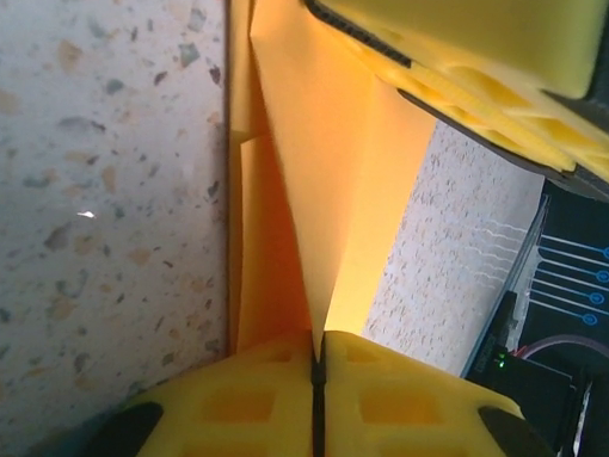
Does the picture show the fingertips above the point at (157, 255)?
No.
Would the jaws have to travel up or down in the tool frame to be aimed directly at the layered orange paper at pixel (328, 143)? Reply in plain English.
Move the gripper up.
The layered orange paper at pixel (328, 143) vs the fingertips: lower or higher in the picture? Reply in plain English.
In the picture, the layered orange paper at pixel (328, 143) appears higher than the fingertips.
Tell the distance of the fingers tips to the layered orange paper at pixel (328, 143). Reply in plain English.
1.7 in, roughly.
